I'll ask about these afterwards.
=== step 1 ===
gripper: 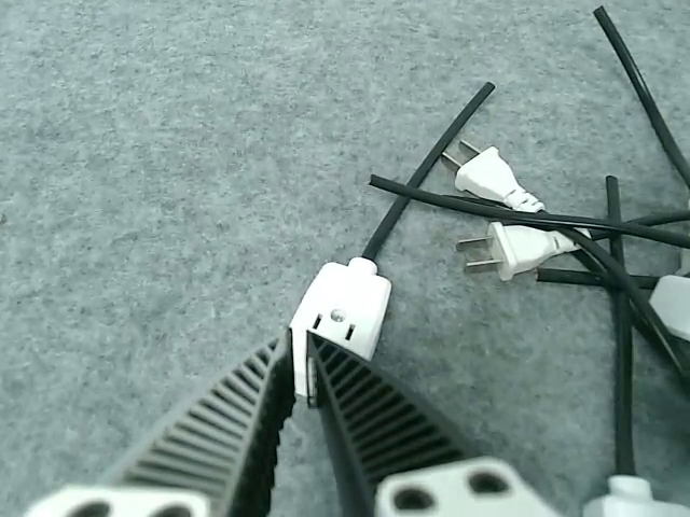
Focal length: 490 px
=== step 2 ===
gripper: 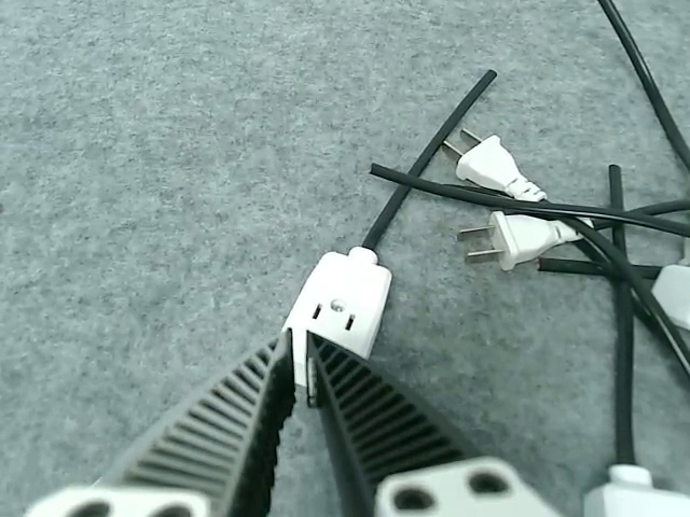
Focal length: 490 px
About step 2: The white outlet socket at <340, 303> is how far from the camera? Around 17.1 cm
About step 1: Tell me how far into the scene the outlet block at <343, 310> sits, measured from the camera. Around 17.2 cm
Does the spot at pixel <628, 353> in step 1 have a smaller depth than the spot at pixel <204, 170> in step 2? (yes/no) Yes
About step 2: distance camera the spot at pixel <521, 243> Around 19.4 cm
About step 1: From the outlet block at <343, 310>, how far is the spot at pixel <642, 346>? Around 11.7 cm
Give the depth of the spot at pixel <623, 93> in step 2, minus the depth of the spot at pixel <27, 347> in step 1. 7.0 cm
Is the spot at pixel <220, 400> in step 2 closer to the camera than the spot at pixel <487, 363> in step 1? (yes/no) Yes
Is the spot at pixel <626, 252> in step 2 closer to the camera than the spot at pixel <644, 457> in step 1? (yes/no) No
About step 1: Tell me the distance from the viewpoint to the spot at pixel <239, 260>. Around 20.8 cm
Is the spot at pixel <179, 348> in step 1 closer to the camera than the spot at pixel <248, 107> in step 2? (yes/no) Yes
